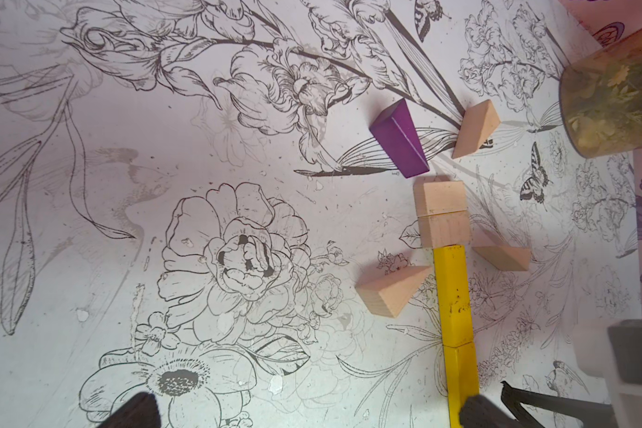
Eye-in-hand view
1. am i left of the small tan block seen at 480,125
Yes.
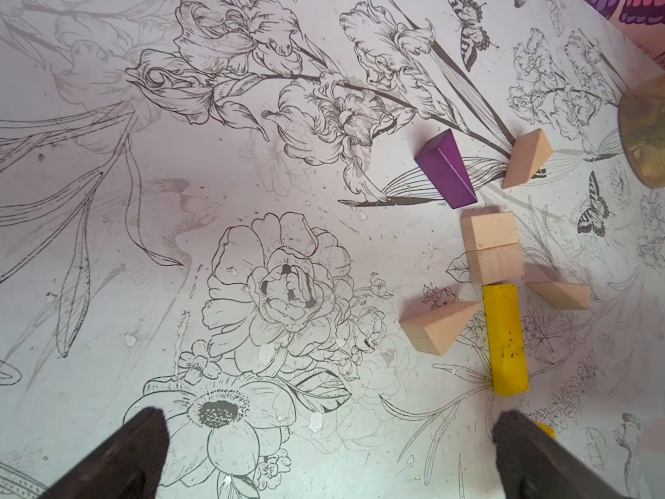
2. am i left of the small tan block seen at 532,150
Yes.
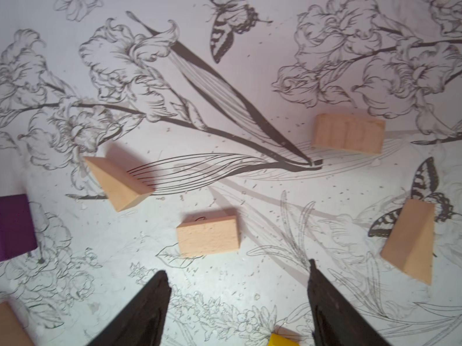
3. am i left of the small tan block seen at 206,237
No.
